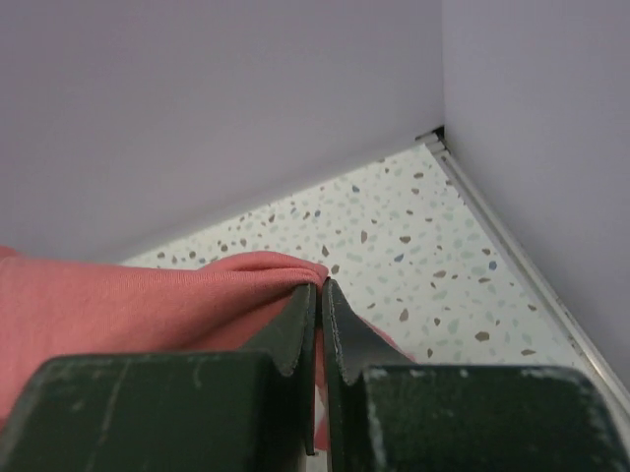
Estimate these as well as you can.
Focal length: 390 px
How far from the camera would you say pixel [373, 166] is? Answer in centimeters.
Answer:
78.6 cm.
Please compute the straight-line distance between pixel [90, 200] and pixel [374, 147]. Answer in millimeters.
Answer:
565 mm.
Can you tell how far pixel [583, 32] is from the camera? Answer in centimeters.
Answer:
36.5 cm.
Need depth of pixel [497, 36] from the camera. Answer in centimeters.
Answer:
50.0 cm.
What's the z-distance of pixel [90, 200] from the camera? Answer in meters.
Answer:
0.723 m.
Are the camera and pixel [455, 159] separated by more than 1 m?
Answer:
No.
